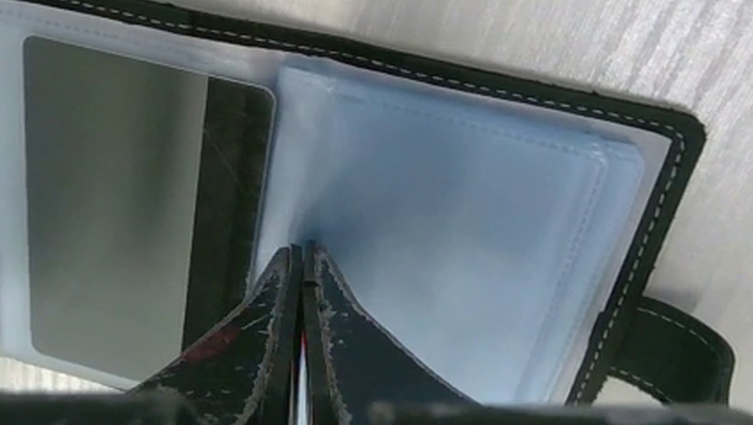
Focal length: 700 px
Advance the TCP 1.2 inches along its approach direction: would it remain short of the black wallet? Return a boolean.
false
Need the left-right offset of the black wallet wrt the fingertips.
left: 1.3 inches
